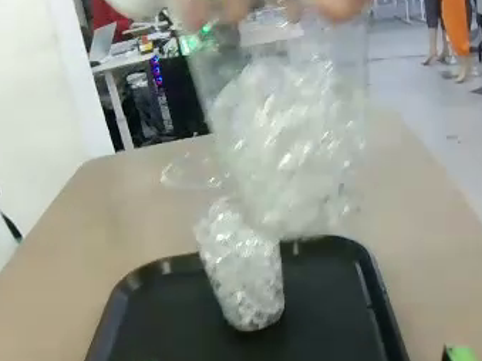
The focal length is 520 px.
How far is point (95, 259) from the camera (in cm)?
59.7
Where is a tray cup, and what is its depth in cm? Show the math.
Pixel: (243, 272)
Endpoints: (208, 276), (278, 248)
Size in the image = sqrt((278 - 208)^2 + (276 - 248)^2) = 75 px
Real size ≈ 5.9 cm
Distance from the camera = focal length * real size / size in the image = 520 * 5.9 / 75 = 40.9 cm
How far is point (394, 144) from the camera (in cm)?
73.6
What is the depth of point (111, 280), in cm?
54.6
